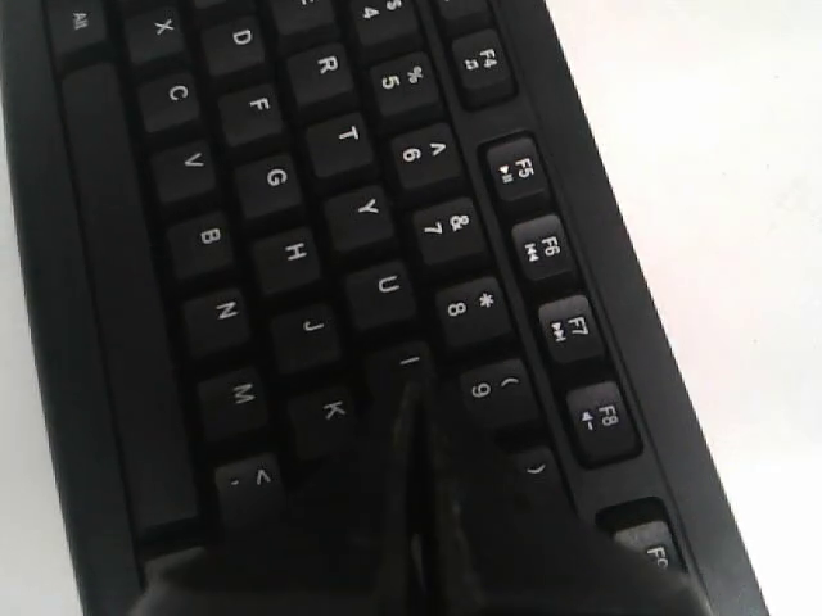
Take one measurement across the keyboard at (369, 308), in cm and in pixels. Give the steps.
Actual span: about 14.9 cm
Edges: (30, 308), (654, 308)
Span in pixels = 654 - 30 = 624 px
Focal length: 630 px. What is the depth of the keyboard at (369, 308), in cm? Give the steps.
Depth = focal length * actual span / span in pixels = 630 * 14.9 / 624 = 15.0 cm
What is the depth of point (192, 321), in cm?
14.8
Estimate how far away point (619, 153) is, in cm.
16.8
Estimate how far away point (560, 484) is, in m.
0.13
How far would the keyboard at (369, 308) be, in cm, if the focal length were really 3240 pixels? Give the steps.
Depth = focal length * actual span / span in pixels = 3240 * 14.9 / 624 = 77.4 cm
